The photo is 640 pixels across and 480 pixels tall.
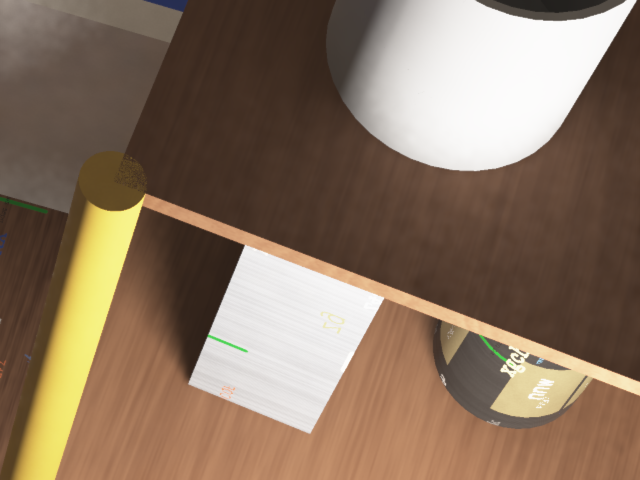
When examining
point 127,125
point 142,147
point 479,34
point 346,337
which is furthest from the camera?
point 127,125

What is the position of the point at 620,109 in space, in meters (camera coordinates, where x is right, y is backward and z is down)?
(0.101, -0.799, -0.044)

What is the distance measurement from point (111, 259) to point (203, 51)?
7.4 cm

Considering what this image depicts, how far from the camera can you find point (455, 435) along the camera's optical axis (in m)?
1.033

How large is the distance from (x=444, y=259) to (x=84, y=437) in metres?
0.286

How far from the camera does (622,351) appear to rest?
75.6 centimetres

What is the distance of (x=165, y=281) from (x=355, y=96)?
0.945ft

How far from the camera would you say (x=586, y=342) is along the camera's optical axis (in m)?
0.755

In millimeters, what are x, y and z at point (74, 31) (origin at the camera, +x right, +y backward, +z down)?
(-124, -1197, -105)

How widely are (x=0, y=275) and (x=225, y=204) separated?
0.601 m

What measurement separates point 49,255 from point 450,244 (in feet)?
2.017

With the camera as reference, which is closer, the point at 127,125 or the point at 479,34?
the point at 479,34

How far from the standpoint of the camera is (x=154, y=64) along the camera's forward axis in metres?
1.208

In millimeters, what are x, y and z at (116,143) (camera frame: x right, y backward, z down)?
(-110, -1282, -52)

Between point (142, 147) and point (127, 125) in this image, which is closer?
point (142, 147)

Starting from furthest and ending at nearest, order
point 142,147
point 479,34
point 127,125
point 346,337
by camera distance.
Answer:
point 127,125
point 346,337
point 142,147
point 479,34

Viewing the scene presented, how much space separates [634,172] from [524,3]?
7.0cm

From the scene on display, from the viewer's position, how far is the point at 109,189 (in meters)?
0.743

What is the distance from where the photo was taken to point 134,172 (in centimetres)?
74.8

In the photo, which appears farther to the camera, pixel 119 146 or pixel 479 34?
pixel 119 146

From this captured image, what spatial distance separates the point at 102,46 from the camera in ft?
3.948

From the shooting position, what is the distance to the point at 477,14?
69.8 cm

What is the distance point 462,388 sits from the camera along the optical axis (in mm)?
1024
